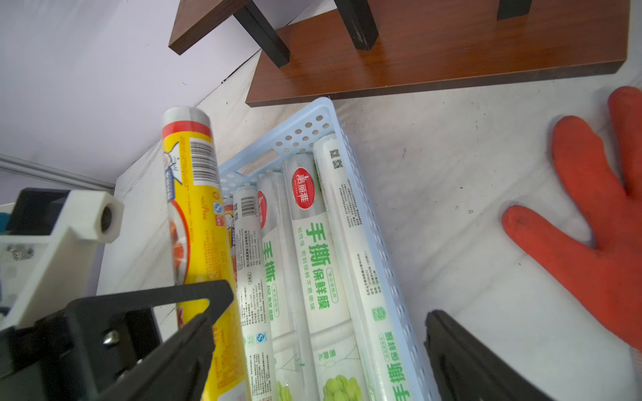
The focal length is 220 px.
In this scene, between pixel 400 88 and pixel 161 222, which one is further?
pixel 161 222

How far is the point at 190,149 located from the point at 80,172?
831 millimetres

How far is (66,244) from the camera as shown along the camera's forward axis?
15.2cm

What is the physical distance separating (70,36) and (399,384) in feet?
2.288

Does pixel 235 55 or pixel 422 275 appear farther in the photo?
pixel 235 55

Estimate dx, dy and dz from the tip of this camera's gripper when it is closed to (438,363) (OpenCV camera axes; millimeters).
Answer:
(44, 7, -12)

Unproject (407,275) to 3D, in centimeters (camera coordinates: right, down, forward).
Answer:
(9.4, 7.7, 23.4)

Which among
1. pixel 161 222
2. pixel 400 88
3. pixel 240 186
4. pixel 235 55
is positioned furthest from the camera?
pixel 161 222

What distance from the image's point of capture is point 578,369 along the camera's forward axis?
0.530 ft

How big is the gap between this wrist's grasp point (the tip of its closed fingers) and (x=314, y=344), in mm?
147

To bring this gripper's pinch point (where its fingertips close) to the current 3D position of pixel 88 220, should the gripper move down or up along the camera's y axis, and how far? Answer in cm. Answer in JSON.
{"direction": "up", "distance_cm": 3.4}

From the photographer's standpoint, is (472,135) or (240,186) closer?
(472,135)

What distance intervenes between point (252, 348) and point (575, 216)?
0.323 metres

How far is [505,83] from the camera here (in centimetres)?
23.2

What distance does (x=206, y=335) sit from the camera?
95 millimetres

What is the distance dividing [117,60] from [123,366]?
565 millimetres

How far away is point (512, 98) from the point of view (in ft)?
0.740

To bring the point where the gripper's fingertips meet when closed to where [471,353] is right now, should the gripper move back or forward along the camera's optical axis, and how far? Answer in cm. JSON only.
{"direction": "back", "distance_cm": 2.7}

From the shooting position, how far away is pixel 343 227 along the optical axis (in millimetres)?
229

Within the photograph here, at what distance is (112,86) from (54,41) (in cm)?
10.0

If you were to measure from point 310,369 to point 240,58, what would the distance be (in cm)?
55.1

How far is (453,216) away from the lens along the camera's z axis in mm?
226

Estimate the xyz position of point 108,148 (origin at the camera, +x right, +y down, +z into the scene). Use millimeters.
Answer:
(-603, -129, 648)

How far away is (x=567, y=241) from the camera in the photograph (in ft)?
0.563

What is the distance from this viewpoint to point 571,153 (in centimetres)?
18.2

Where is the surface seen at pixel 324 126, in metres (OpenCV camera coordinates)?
(0.009, -0.078, 0.272)

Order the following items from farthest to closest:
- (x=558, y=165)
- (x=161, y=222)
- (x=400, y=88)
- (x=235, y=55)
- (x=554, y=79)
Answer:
1. (x=161, y=222)
2. (x=235, y=55)
3. (x=400, y=88)
4. (x=554, y=79)
5. (x=558, y=165)
